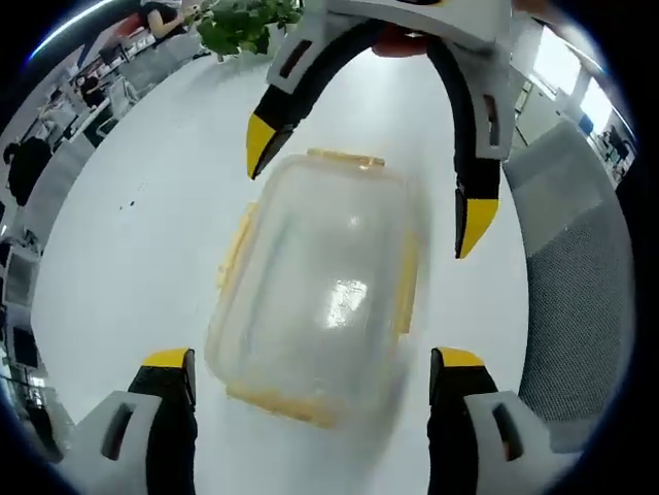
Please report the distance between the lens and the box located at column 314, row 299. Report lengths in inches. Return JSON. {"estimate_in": 7.4}
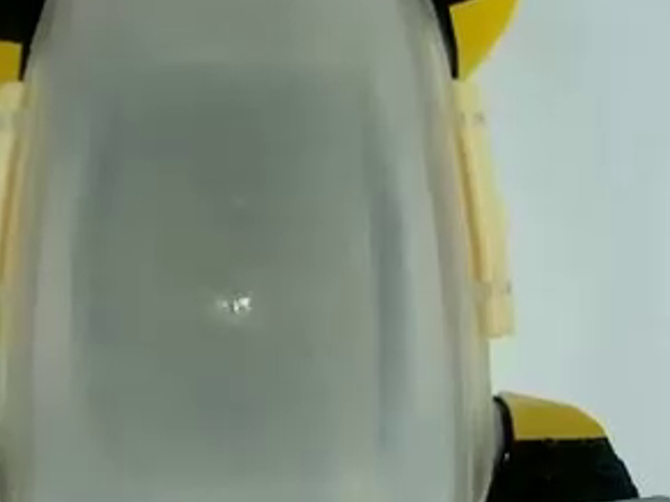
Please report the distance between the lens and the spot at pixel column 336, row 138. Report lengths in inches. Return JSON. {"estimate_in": 4.9}
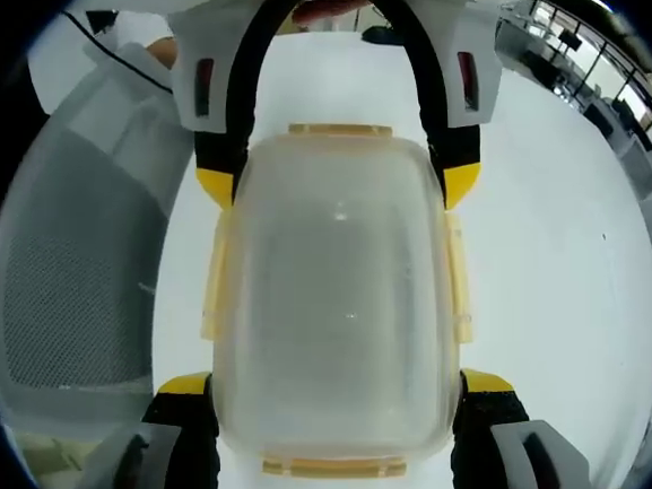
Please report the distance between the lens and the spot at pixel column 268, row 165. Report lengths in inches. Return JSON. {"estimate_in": 4.7}
